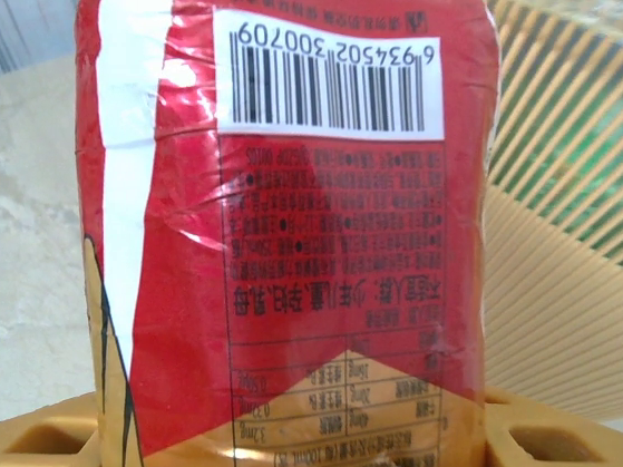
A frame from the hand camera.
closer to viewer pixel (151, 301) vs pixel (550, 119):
Pixel (151, 301).
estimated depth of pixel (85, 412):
70 millimeters.
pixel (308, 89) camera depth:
54 millimeters.
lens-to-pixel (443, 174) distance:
61 millimeters.
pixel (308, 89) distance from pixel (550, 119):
125 millimeters.
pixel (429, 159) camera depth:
60 millimeters.
